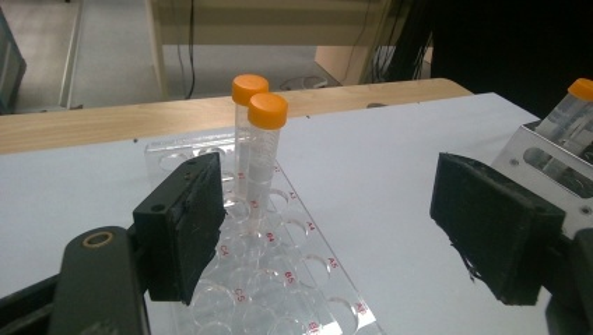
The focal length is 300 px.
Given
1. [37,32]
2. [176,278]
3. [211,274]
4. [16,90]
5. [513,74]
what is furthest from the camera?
[37,32]

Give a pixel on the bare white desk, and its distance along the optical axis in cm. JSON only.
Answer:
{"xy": [371, 159], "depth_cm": 34.0}

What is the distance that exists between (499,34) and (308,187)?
1.172m

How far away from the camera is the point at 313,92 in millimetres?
487

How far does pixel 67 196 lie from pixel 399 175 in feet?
1.008

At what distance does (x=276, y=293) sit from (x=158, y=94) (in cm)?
170.4

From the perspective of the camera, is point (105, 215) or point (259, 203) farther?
point (105, 215)

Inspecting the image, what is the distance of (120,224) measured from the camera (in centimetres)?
22.8

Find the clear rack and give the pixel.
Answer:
[280, 279]

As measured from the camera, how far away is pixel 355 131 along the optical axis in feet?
1.241

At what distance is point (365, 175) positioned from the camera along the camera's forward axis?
319 millimetres

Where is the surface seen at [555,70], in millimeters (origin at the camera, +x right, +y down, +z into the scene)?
(808, -299, 930)

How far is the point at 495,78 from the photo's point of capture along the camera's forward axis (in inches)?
44.19

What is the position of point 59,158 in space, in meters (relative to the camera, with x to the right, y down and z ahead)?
(-0.209, -0.007, 0.267)

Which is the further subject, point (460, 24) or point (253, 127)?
point (460, 24)

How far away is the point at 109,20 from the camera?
231.7 centimetres

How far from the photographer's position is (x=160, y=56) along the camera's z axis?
54.15 inches

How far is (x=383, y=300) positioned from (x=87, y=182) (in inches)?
10.02

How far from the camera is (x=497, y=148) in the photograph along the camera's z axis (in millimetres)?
406
